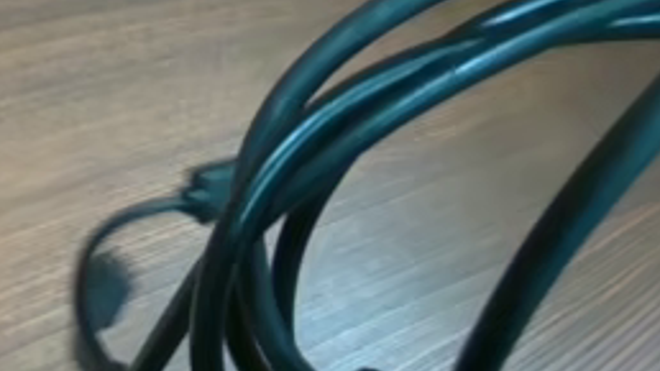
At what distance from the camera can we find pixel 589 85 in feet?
2.45

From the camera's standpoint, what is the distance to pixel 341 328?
1.671 ft

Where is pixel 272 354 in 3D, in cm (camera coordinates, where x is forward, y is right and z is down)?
(11.4, -0.8, 2.3)

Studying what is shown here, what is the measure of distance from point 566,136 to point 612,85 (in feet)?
0.33

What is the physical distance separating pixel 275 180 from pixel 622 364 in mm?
587

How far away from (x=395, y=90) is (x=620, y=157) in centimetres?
3.0

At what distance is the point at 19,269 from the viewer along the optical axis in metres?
0.41

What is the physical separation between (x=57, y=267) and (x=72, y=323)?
0.03 metres

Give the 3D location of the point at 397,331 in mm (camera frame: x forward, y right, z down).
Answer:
(534, 41, 90)

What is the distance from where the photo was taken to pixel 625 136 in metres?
0.09

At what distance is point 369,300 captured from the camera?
53.0 cm

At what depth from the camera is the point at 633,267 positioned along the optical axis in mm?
686

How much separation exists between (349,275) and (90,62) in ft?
0.67

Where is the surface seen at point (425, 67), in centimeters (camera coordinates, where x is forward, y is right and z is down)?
(10.9, 1.2, -1.6)

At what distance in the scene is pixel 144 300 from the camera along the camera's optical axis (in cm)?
44.7

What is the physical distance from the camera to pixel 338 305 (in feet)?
1.69

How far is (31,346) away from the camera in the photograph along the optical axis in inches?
15.96

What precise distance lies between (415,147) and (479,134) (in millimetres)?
69

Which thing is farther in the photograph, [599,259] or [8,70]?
[599,259]
